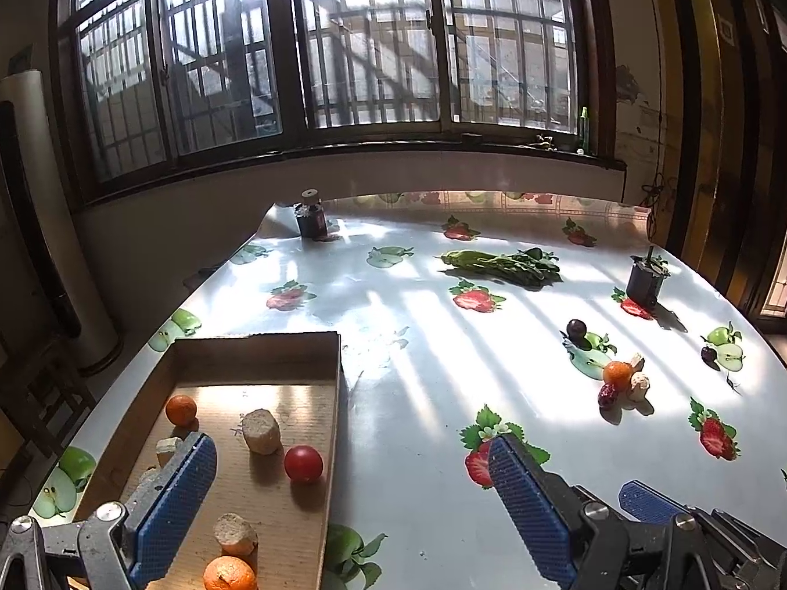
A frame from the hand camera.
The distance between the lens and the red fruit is 25.1 cm.
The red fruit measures 3.0 cm across.
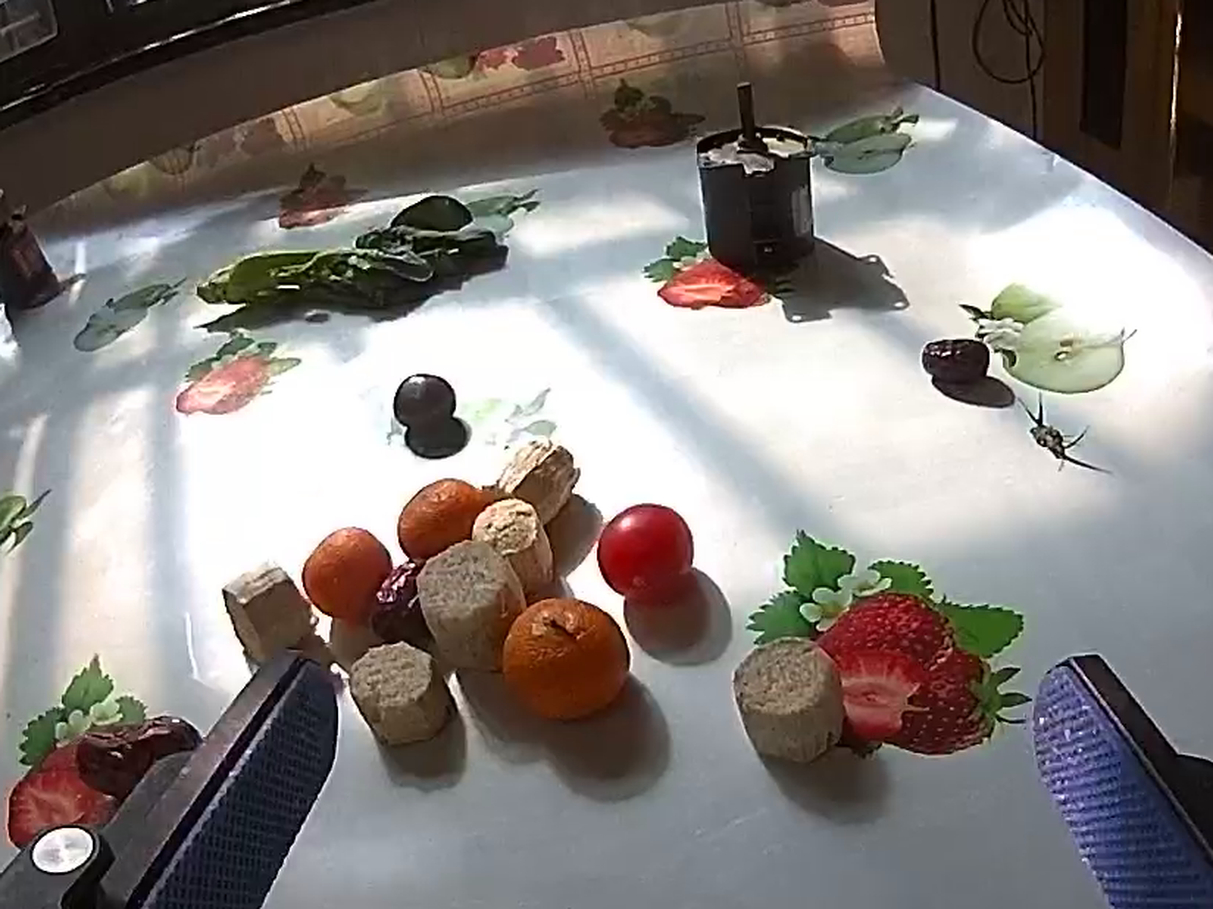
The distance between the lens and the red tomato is 26.5 cm.
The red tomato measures 2.9 cm across.
